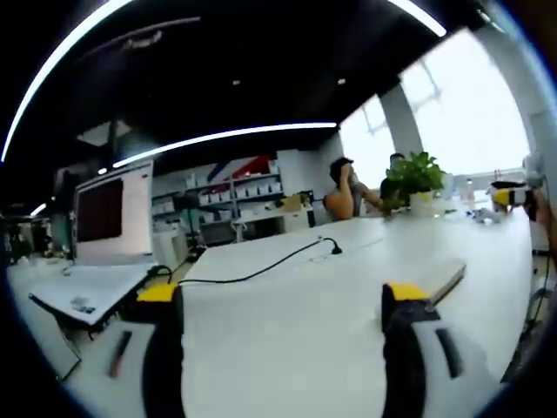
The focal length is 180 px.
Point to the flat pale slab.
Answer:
[446,279]

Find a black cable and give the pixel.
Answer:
(261, 270)

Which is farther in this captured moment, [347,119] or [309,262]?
[347,119]

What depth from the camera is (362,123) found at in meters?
3.35

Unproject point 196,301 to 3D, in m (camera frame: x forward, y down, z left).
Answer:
(0.369, 0.235, 0.216)

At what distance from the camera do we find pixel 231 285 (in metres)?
0.47

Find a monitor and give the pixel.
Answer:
[113,209]

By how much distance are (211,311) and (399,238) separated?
2.118ft

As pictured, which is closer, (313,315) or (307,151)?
(313,315)

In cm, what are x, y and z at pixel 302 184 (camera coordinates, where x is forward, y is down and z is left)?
(536.1, -66.6, -55.8)

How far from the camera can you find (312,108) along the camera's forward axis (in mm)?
3425

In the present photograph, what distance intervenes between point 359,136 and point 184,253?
14.994 ft

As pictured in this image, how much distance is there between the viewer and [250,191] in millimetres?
5102

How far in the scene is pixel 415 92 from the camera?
1.82 metres

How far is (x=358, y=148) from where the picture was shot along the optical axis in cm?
370.1

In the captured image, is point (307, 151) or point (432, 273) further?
point (307, 151)

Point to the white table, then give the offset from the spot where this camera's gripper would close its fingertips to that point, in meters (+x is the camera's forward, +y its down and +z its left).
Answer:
(287, 348), offset (0.078, 0.152, -0.008)

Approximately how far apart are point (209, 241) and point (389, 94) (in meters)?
5.45

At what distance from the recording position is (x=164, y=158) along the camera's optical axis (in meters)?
4.32

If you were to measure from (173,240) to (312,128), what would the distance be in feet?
14.23

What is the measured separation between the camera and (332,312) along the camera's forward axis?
0.28m
